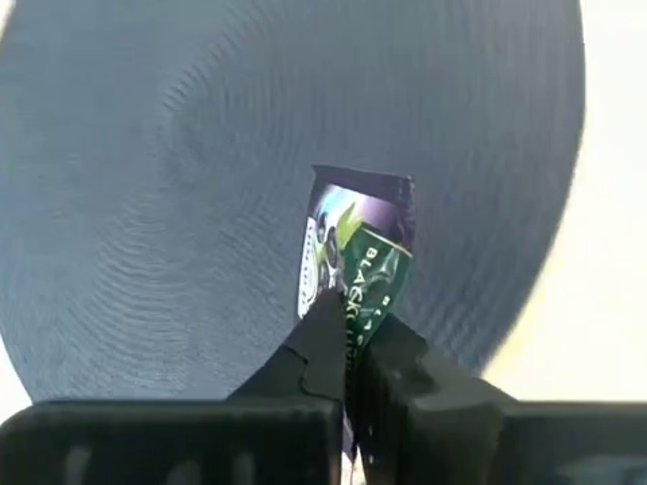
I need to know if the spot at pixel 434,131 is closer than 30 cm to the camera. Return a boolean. True
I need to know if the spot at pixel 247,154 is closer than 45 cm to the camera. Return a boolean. True
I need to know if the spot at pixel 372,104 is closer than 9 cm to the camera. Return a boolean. False
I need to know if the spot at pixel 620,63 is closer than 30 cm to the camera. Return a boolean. True
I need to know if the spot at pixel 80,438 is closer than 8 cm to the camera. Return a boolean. True
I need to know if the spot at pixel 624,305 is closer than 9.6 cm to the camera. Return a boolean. False
